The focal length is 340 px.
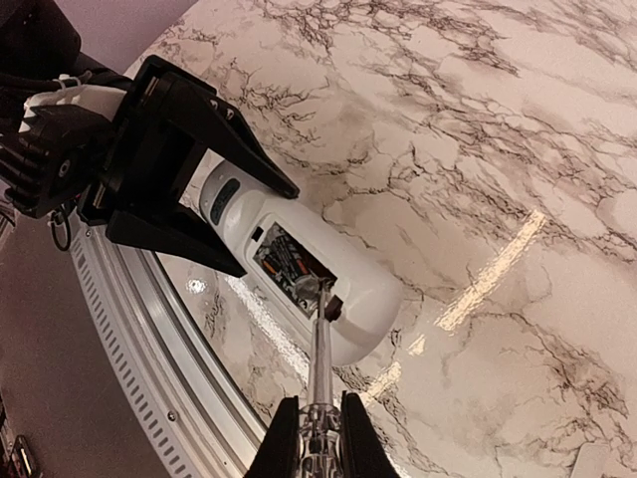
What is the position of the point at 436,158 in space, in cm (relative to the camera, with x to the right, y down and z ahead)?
(10.4, -6.5, 26.8)

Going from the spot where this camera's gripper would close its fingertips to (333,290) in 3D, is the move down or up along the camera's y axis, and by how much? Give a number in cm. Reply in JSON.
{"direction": "up", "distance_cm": 3.0}

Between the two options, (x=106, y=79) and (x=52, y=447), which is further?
(x=52, y=447)

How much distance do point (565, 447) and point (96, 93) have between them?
1.188ft

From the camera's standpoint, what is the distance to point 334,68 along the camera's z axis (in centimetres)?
33.6

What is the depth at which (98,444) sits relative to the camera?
1.003 feet

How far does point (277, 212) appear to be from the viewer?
0.530 ft

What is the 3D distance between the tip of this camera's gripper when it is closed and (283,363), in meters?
0.179

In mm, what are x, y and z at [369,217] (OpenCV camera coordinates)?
(47, -16, 275)

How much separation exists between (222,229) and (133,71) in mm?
516

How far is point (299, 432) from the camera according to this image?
3.03 inches

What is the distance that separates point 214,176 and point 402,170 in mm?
159

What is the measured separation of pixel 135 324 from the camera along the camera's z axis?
32.8cm

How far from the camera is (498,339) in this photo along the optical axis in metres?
0.213

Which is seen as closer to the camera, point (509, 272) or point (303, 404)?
point (509, 272)

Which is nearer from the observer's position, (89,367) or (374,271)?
(374,271)

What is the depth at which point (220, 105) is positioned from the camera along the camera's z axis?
0.175m

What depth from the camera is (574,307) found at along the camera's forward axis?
19.7 cm

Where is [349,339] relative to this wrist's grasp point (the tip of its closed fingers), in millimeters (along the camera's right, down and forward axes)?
(13, -12, 34)

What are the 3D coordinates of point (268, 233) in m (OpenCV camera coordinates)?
(-0.020, -0.002, 0.160)

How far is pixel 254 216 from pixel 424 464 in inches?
8.28

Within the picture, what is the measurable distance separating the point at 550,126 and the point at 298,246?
253mm

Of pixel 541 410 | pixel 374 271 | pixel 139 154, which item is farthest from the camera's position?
pixel 541 410

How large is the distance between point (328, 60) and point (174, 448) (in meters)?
0.433

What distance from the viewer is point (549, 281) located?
0.687 ft

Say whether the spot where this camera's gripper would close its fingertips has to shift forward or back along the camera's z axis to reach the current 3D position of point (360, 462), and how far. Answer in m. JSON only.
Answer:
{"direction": "back", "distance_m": 0.034}

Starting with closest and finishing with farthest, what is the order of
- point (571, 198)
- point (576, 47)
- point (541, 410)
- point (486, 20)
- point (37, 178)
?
point (37, 178)
point (541, 410)
point (571, 198)
point (576, 47)
point (486, 20)
